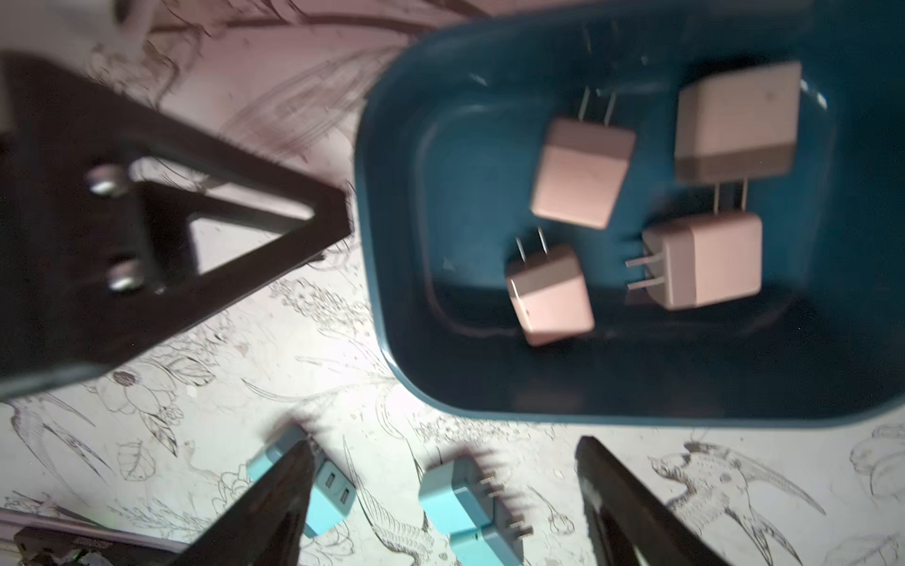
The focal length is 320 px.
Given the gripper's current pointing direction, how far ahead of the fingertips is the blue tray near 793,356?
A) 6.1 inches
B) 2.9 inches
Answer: B)
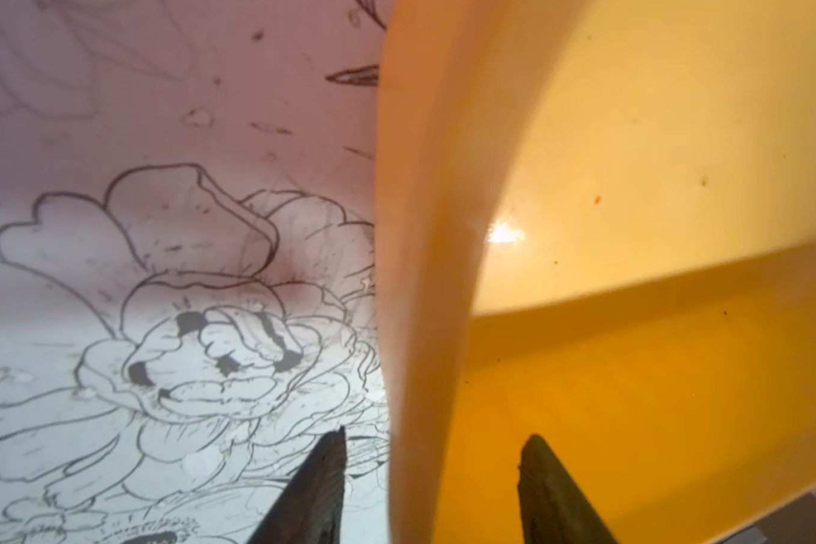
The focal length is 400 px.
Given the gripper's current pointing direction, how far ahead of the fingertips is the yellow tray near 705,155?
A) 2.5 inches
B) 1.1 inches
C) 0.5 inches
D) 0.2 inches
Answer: A)
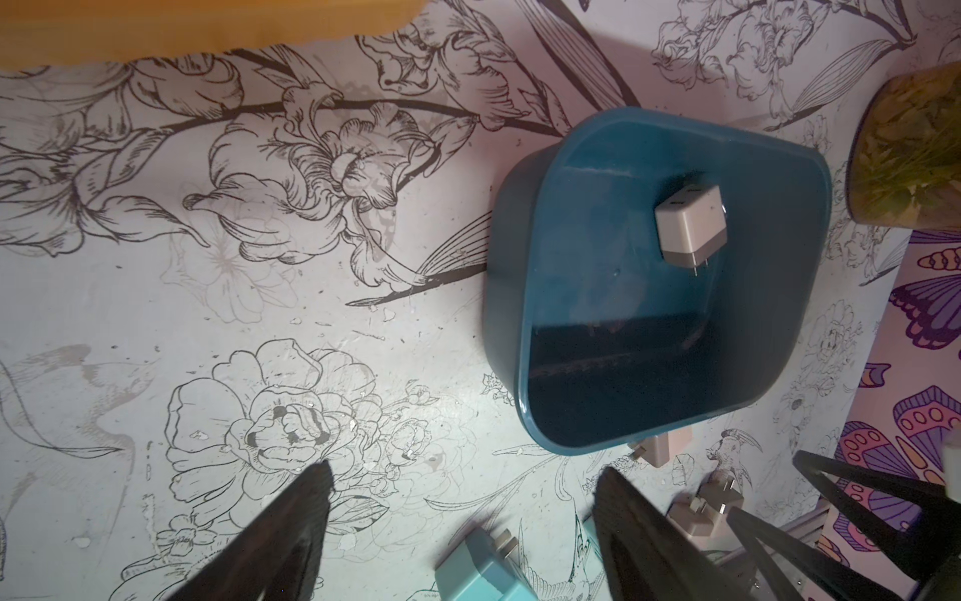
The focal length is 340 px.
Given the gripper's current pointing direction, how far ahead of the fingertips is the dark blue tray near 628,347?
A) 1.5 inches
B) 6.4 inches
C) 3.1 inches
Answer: B)
